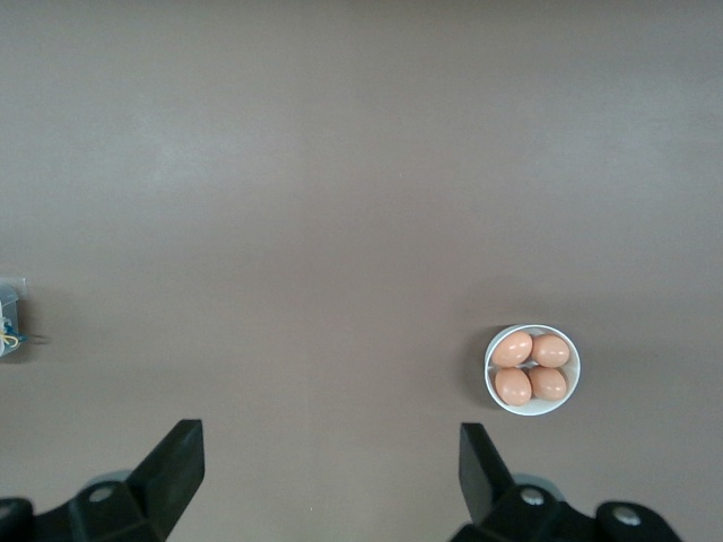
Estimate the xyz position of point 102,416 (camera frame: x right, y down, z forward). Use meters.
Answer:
(-0.367, 0.201, 0.607)

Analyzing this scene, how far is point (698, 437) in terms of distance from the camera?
1.956 ft

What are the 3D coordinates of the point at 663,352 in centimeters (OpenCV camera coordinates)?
(40.2, 10.7, 58.1)

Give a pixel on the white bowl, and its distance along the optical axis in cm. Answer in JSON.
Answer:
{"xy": [494, 381], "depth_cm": 57.0}

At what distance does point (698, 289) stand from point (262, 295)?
22.58 inches

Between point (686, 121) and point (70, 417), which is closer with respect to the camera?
point (686, 121)

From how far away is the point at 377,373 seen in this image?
592mm

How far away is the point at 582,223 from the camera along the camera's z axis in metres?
0.56

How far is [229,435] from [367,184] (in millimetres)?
394

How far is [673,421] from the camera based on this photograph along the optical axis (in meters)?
0.59

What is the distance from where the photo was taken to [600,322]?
1.891 feet

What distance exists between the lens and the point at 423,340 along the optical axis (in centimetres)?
58.4

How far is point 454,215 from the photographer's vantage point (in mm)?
560

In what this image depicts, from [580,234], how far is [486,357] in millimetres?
200

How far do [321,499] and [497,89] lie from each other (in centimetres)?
60.0

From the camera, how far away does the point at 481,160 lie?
549 millimetres

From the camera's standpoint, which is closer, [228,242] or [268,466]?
[228,242]

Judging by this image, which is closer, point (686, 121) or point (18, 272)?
point (686, 121)
